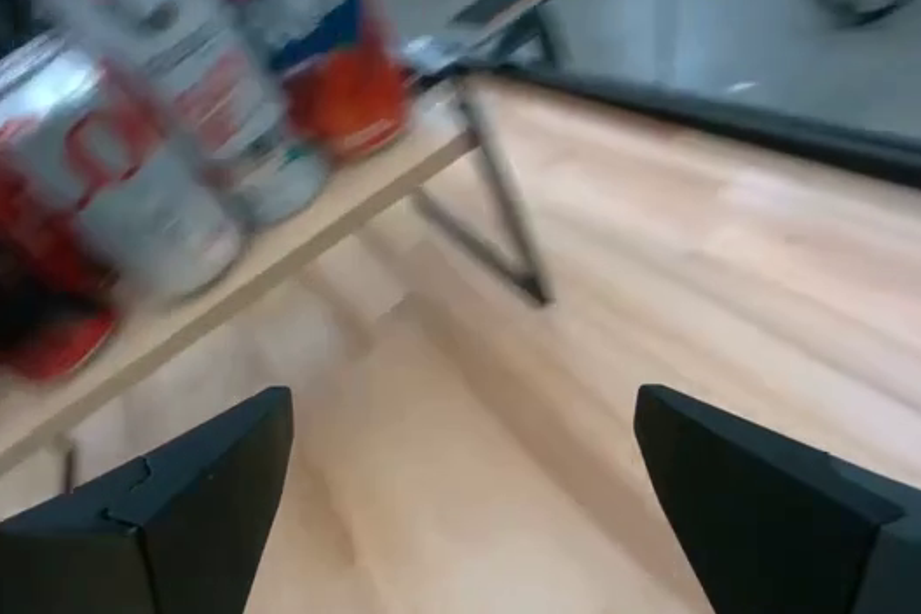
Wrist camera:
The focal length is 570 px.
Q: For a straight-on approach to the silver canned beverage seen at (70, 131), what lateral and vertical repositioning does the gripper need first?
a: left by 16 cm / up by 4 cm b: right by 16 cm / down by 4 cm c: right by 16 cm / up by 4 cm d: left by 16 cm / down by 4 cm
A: a
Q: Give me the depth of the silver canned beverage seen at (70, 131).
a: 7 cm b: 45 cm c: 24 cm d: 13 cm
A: c
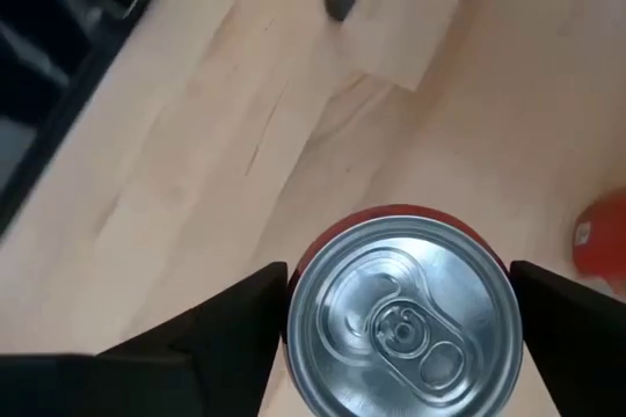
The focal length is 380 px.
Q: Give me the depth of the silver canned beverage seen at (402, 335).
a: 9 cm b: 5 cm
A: a
